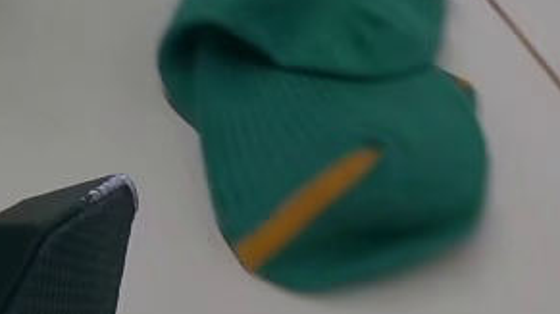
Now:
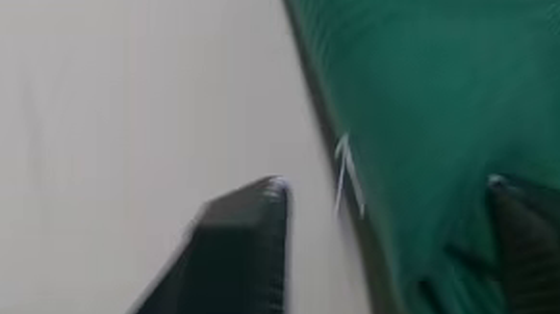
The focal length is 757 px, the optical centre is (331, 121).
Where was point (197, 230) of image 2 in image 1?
on the gripper
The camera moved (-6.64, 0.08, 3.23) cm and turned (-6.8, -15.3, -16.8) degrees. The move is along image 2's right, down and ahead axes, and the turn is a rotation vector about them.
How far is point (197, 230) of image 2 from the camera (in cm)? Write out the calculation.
In image 1: it moves with the camera, so can't triangulate
Depth ~ 7.9 cm
